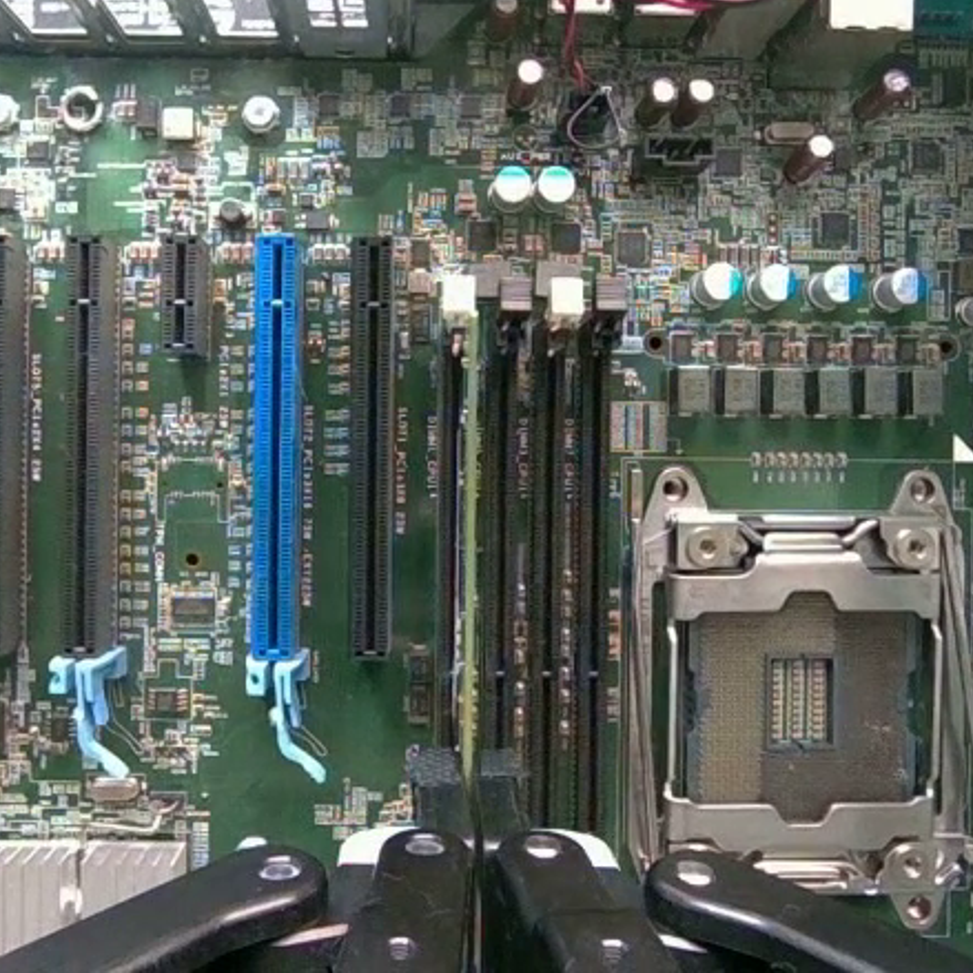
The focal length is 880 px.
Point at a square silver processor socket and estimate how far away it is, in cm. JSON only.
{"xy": [801, 685], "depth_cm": 19.2}
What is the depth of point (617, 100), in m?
0.193
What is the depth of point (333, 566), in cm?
19.3
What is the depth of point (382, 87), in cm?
19.4
